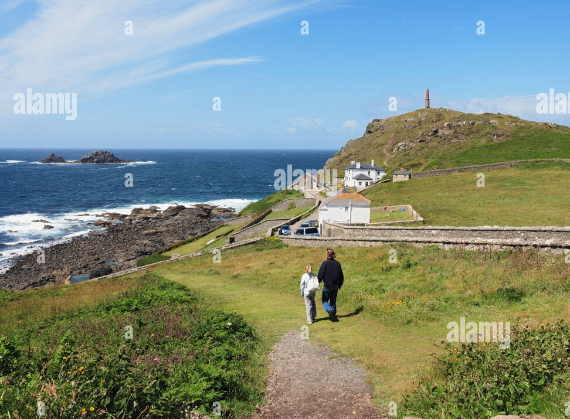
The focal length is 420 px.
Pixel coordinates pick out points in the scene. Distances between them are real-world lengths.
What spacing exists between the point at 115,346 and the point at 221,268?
19305mm

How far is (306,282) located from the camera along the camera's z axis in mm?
12661

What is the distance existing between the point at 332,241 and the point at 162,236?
1667 inches

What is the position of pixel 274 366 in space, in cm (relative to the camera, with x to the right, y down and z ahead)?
(-24, 366, 970)

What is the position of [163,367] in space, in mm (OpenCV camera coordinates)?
(-2284, 2991, 7972)

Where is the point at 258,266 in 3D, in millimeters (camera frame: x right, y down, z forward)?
(-1632, 3597, 26050)

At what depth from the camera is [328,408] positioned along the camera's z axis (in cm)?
742

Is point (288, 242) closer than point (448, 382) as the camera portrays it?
No

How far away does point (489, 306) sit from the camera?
12.4m

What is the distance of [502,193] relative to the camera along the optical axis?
46503mm

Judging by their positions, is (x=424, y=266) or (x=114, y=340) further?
(x=424, y=266)

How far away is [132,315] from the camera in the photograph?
13.6m

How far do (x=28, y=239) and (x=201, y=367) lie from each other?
68.5 m

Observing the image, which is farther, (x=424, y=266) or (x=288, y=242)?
(x=288, y=242)

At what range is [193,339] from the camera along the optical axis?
10.5 metres

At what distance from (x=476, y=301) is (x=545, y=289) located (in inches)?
94.0

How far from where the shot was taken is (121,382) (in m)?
5.87

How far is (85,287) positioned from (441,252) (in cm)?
2134

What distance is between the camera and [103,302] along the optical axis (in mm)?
17826

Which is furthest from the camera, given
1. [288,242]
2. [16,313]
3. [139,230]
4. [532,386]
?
[139,230]

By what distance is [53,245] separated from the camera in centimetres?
6149

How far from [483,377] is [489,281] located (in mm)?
8597

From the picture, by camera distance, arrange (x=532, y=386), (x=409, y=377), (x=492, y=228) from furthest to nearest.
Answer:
1. (x=492, y=228)
2. (x=409, y=377)
3. (x=532, y=386)
